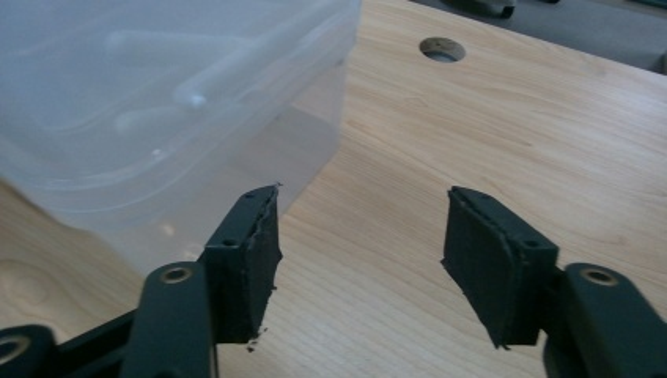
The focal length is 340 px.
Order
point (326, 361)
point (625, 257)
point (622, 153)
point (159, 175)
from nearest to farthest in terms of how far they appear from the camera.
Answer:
point (159, 175)
point (326, 361)
point (625, 257)
point (622, 153)

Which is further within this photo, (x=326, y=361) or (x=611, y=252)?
(x=611, y=252)

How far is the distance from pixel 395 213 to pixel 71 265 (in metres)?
0.205

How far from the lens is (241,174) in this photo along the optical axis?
17.7cm

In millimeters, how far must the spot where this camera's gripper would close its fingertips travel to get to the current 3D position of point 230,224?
46

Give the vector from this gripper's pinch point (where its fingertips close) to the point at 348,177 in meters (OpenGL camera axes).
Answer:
(0.003, 0.015, -0.143)

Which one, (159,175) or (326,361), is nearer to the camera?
(159,175)

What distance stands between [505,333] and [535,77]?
0.346 m

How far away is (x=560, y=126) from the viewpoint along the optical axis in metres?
0.299

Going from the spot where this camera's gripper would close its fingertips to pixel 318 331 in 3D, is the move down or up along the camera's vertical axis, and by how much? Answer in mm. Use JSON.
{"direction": "down", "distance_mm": 72}

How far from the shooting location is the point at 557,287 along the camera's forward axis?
0.069 meters

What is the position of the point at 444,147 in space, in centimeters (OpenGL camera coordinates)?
(9.0, 3.4, -27.8)

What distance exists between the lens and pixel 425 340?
187 millimetres

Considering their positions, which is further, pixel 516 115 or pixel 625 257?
pixel 516 115

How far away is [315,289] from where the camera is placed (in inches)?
7.96

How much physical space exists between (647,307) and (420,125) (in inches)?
9.74

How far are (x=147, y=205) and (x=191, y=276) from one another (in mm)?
67

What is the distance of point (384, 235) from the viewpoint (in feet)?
0.741

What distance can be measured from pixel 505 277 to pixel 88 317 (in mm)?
212

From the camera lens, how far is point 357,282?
20.6 cm

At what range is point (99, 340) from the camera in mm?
62

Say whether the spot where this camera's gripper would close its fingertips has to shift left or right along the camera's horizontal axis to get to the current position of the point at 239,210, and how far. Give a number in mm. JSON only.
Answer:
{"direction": "left", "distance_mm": 33}

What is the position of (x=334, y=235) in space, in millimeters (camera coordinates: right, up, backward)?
(1, -31, -225)

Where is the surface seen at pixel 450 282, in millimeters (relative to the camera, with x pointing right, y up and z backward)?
(72, -57, -208)

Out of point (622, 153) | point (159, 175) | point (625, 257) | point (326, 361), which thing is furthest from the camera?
point (622, 153)

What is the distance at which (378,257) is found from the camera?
216 mm

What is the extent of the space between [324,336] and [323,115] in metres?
0.134
